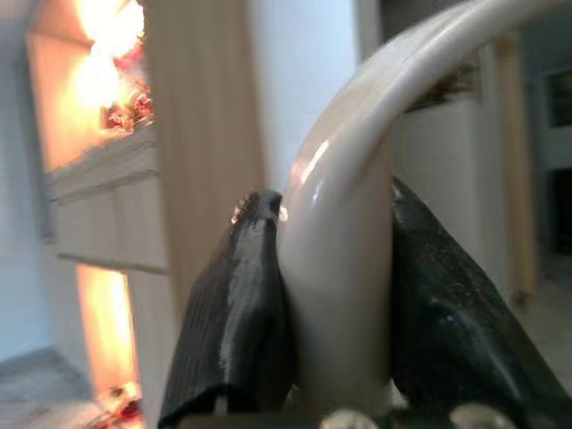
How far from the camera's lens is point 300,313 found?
0.06 meters

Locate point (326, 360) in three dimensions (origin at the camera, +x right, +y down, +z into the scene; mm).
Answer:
(7, 27, 64)

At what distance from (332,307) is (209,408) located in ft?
0.10

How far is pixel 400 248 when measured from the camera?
62 millimetres

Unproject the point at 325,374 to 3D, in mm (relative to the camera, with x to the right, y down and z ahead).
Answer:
(7, 30, 65)

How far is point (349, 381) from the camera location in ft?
0.21

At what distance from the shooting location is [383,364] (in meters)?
0.07

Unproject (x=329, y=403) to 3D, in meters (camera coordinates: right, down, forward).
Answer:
(0.008, 0.036, 0.068)

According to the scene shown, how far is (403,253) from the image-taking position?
0.06 metres

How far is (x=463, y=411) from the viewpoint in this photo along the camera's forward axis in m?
0.07

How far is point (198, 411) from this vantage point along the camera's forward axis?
68 mm

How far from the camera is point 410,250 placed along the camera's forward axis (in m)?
0.06

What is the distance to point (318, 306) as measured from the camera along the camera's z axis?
6.0cm
